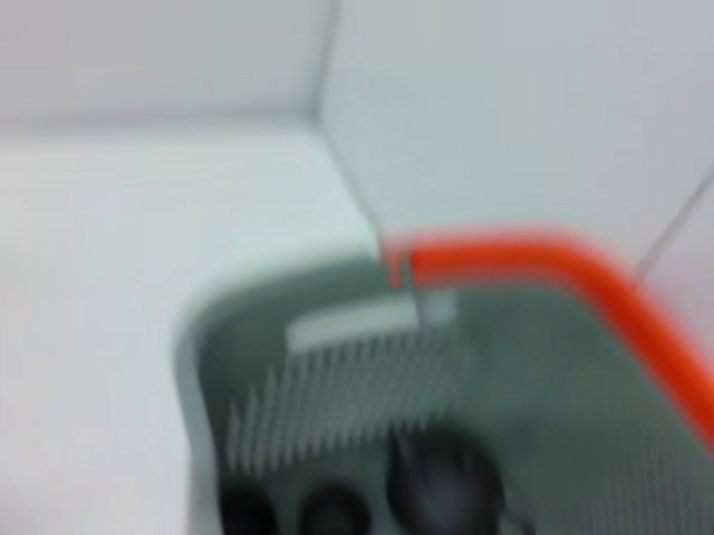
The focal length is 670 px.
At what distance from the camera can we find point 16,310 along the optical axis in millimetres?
501

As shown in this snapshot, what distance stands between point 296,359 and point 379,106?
0.32m

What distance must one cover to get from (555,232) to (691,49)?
0.14 metres

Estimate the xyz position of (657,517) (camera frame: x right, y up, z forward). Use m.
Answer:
(0.165, -0.139, 0.385)

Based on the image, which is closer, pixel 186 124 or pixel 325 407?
pixel 325 407

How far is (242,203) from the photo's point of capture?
634 millimetres

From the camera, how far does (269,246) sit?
60.6cm

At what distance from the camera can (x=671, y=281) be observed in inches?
15.17

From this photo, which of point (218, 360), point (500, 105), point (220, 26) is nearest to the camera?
point (218, 360)

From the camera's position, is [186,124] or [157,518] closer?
[157,518]

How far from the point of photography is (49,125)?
0.61 m

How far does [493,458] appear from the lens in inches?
18.93

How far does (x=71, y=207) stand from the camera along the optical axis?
0.58m

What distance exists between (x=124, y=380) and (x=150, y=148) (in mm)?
258

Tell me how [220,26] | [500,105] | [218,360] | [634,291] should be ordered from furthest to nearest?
[220,26] → [500,105] → [634,291] → [218,360]

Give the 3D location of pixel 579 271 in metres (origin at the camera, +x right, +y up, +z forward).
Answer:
(0.127, 0.000, 0.400)

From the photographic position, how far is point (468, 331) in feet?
1.39

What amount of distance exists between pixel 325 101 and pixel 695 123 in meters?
0.42

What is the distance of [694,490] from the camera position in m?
0.36

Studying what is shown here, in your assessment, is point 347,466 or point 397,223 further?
point 397,223

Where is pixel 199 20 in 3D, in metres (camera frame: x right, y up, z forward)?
(-0.141, 0.215, 0.584)

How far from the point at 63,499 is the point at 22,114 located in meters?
0.34

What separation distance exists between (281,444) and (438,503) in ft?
0.35
